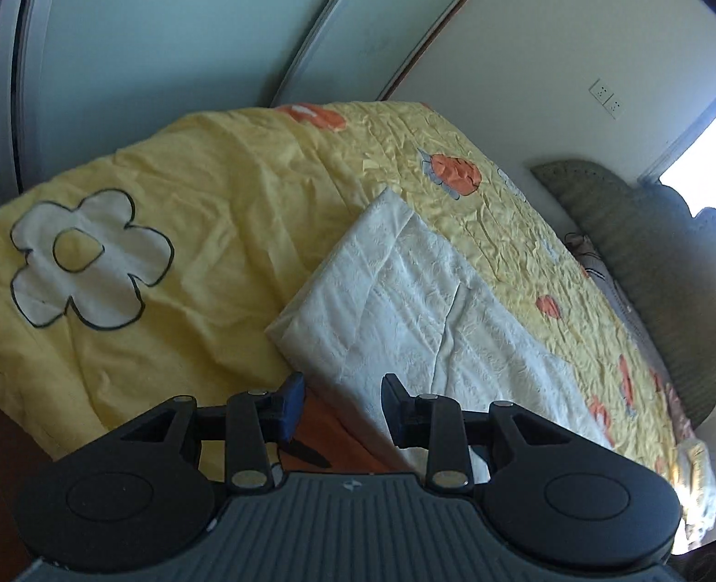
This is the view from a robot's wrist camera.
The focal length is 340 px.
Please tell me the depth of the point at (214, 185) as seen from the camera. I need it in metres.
Around 0.223 m.
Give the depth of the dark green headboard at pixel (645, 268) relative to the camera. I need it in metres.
1.234 m or so.
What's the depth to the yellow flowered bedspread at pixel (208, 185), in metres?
I'd estimate 0.220 m.
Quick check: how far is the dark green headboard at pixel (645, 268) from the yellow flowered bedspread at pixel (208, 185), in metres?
Straight line: 1.816 m.
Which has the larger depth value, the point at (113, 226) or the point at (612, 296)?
The point at (612, 296) is the more distant one.
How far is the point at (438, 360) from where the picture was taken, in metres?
About 0.245 m.
